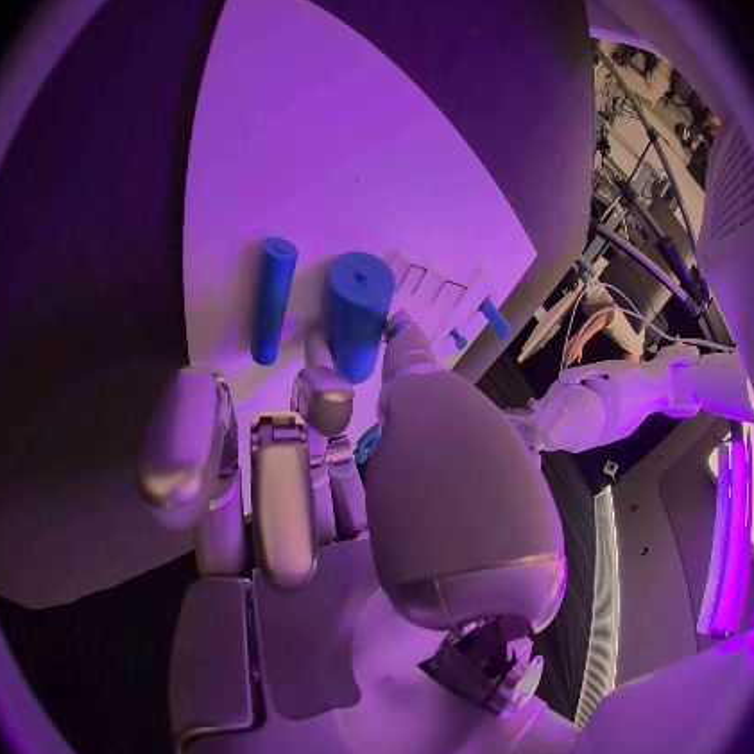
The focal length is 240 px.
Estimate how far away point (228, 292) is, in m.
0.089
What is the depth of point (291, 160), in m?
0.068
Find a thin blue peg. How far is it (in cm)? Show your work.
Location: (274, 298)
Edges: (264, 365), (281, 239)
Size in pixels = sqrt((281 - 264)**2 + (365 - 239)**2) = 127 px
Physical size ~ 5.0 cm
Distance = focal length * physical size / size in pixels = 240 * 5.0 / 127 = 9.4 cm
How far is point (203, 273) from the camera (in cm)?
7.6
